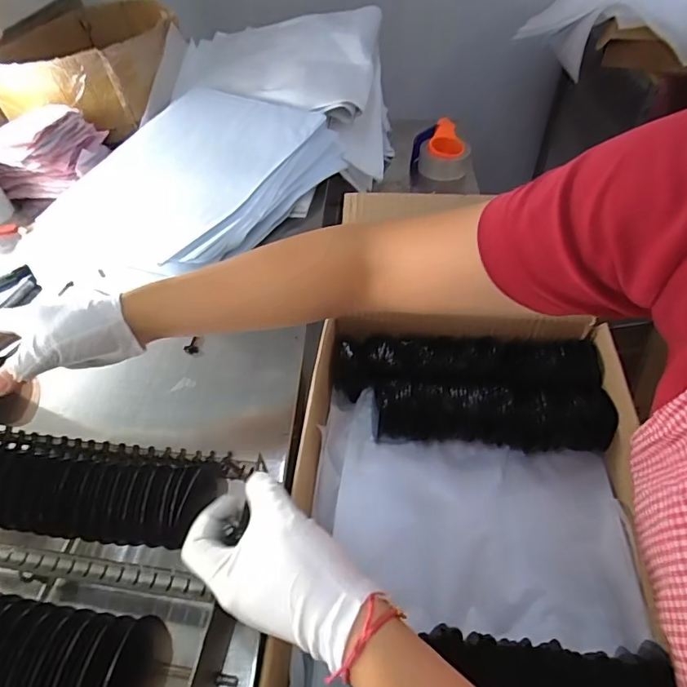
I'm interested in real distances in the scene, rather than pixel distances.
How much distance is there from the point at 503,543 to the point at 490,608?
0.169 feet

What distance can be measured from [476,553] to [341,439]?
0.160m

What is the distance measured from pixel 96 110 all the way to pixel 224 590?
2.837 ft

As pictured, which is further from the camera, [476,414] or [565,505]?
[476,414]

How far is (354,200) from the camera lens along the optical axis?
1.715 ft

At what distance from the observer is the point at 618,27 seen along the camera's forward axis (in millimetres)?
993

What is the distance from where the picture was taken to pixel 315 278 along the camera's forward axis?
37.9cm

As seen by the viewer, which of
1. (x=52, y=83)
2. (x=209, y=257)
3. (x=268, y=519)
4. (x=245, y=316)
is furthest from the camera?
(x=52, y=83)

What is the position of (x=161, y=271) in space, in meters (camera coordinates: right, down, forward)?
(-0.227, -0.090, 0.580)

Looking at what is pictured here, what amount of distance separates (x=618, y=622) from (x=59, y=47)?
1380mm

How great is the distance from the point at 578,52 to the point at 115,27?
3.581 ft

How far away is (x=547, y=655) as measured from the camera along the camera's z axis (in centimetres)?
32.6

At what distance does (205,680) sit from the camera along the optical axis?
1.055ft

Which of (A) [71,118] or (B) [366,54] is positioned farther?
(B) [366,54]

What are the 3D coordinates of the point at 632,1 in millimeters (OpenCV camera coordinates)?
(629, -745, 1011)

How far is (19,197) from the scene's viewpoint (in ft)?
2.556

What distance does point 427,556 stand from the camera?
1.306 ft

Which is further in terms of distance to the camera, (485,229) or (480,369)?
(480,369)

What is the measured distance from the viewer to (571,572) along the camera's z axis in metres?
0.382

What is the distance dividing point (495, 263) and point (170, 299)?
251 mm

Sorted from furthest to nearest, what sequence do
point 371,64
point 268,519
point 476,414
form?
1. point 371,64
2. point 476,414
3. point 268,519

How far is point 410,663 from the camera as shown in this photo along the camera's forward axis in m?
0.242

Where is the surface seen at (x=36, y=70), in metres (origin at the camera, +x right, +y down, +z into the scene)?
(-0.501, -0.445, 0.758)
